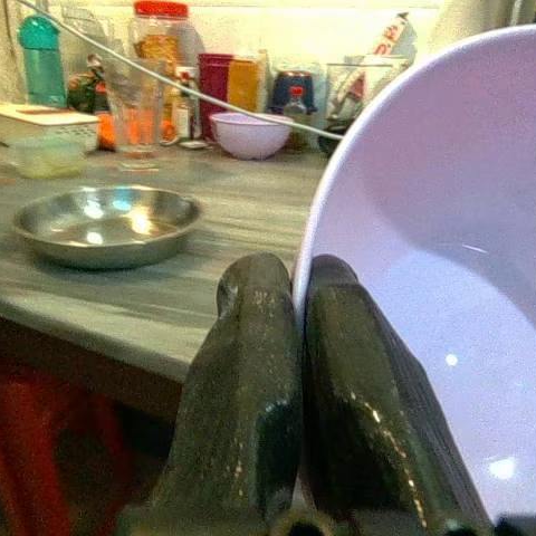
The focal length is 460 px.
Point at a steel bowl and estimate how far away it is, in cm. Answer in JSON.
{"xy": [112, 226], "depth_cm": 42.7}
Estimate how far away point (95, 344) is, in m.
0.283
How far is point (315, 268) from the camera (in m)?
0.084
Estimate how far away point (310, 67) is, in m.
0.834
